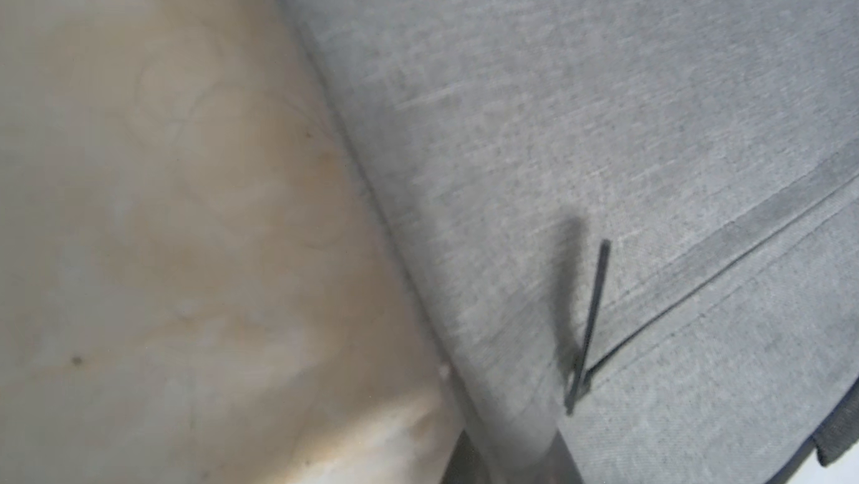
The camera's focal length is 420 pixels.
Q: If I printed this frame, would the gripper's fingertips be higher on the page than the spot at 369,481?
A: Yes.
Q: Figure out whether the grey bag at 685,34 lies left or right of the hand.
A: Right for the grey bag at 685,34.
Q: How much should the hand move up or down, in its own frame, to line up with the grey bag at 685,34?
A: It's 7.3 centimetres up.
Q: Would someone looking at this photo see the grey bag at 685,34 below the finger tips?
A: No.
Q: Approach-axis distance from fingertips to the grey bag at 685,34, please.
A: Around 5.3 centimetres to go.
